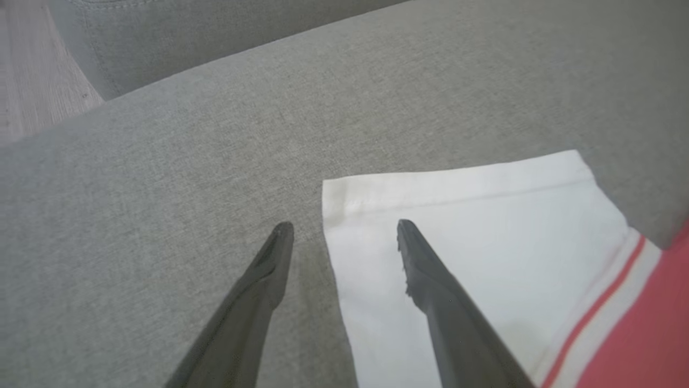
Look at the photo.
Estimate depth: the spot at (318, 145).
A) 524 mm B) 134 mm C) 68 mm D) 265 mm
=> B
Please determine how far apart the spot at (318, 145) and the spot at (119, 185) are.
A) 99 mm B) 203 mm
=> A
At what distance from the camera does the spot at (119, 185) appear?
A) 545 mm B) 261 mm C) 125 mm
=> C
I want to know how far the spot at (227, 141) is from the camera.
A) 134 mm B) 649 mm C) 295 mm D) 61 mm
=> A
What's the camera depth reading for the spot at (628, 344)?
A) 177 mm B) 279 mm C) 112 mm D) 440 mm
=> C
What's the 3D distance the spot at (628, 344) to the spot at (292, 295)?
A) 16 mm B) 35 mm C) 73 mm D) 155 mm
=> D
